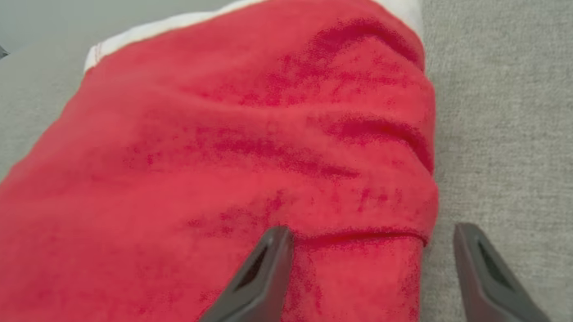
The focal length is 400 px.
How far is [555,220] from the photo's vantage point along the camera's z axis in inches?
4.09

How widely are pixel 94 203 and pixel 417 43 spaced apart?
106mm

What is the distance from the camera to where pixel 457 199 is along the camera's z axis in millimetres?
122

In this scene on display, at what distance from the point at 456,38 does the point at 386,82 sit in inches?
3.28

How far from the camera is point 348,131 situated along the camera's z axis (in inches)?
4.43

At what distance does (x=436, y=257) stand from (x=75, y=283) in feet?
0.317

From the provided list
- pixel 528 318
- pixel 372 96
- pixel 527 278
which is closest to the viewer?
pixel 528 318

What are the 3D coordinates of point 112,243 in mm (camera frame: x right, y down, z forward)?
(-44, 21, 109)

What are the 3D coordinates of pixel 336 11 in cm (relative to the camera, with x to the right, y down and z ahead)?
(1.5, -4.4, 12.3)

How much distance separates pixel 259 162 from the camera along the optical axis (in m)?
0.115

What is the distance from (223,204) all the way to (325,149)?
31 mm

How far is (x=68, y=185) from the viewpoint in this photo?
126 millimetres

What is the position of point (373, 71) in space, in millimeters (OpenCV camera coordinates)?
(26, -26, 120)

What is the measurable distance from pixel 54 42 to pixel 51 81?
0.113 m

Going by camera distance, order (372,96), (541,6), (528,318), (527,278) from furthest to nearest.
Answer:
1. (541,6)
2. (372,96)
3. (527,278)
4. (528,318)

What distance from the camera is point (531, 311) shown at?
68mm

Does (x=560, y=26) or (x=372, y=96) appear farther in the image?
(x=560, y=26)

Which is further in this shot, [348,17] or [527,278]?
[348,17]

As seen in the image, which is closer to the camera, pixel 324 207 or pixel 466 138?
pixel 324 207

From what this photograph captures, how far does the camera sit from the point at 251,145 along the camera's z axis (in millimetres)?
116

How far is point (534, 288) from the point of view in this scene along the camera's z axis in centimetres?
9.5

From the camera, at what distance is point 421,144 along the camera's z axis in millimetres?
113
